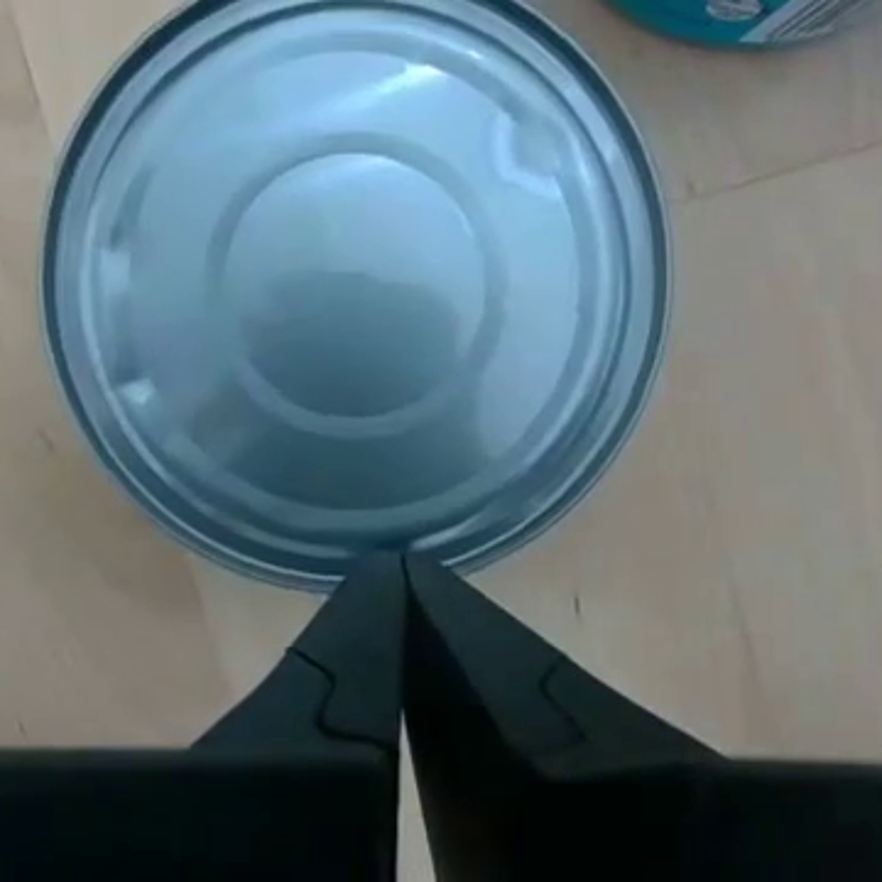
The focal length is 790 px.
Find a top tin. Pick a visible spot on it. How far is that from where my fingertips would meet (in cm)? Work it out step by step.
Where the fingertips would meet: pixel (409, 582), depth ≈ 10.9 cm
Top tin: pixel (358, 221), depth ≈ 11.4 cm
Ahead = object depth - fingertip depth = 11.4 - 10.9 = 0.5 cm
Right of the fingertips ≈ -0.7 cm
Down from the fingertips ≈ -5.1 cm
Straight-line distance = √(ahead² + right² + down²) = √(0.5² + (-0.7)² + (-5.1)²) = 5.2 cm
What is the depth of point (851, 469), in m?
0.144
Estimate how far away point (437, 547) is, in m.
0.116
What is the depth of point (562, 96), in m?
0.109
